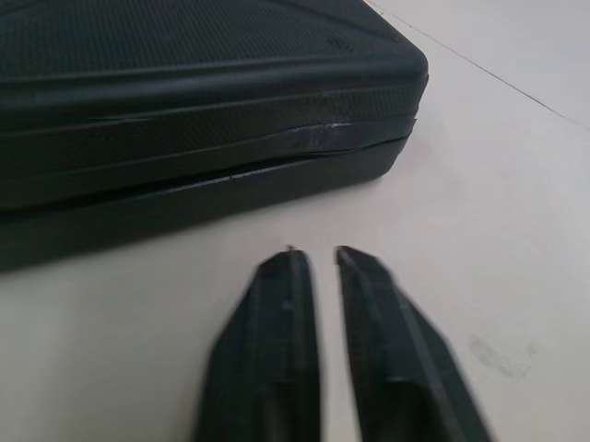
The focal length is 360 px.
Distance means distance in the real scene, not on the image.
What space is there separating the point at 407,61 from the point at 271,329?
0.115 meters

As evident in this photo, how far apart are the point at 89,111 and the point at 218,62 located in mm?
38

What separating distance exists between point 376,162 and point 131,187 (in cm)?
10.3

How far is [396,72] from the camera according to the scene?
131 millimetres

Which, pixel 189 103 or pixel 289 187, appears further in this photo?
pixel 289 187

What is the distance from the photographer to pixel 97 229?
0.385 ft

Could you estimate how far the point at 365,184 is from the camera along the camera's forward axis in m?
0.177

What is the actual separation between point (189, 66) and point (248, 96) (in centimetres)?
1.8

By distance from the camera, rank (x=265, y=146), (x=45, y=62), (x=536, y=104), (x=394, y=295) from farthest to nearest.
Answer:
(x=536, y=104) → (x=265, y=146) → (x=45, y=62) → (x=394, y=295)

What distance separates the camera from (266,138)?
12.2cm

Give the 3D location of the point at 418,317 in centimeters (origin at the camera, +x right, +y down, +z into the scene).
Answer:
(2.4, 1.9, 6.7)

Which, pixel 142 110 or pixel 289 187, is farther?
pixel 289 187

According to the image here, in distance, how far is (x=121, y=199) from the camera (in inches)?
4.43

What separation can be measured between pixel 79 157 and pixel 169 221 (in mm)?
39

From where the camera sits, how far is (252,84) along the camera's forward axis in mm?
107

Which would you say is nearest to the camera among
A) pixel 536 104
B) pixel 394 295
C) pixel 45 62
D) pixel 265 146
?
pixel 394 295

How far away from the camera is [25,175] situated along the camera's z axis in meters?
0.095

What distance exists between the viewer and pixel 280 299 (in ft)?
0.226

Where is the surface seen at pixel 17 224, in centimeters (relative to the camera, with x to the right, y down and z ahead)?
(-7.9, 0.2, 10.3)

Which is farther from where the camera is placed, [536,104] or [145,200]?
[536,104]

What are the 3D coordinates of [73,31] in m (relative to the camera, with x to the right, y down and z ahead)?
(-0.064, -0.054, 0.105)

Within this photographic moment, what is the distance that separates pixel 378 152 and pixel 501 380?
0.327ft

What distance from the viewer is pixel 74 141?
3.70 inches
